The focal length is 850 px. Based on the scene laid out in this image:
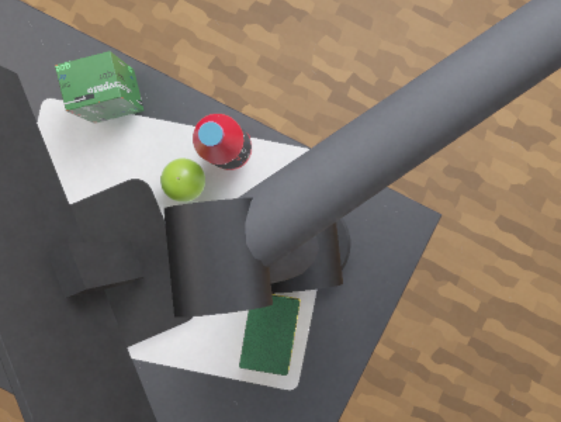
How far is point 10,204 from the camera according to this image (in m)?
0.92

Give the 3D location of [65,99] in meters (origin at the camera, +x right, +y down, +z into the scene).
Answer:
(-0.279, -0.146, 1.121)

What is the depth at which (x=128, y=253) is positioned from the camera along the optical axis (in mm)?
1189

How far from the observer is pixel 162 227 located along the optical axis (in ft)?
4.02

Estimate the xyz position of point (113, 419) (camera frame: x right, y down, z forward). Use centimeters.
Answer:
(-18.2, 22.7, 95.2)

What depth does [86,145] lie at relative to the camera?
1246 mm

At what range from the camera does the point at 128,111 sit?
1221mm

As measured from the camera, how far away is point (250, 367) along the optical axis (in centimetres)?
119.0

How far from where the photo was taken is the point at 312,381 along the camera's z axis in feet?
3.98

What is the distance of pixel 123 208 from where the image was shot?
1229 millimetres

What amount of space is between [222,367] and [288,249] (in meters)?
0.45

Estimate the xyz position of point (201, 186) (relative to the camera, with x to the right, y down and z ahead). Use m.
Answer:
(-0.109, -0.035, 1.193)

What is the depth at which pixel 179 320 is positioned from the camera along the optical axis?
1219 mm
